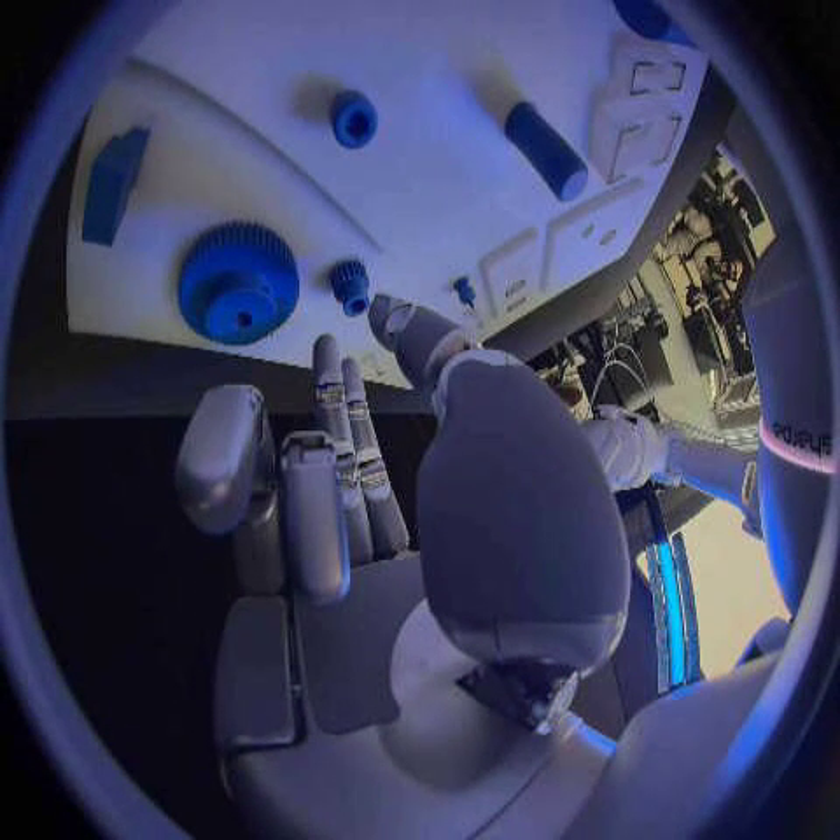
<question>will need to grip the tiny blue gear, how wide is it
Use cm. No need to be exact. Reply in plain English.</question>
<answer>The breadth of the tiny blue gear is about 2 centimeters.</answer>
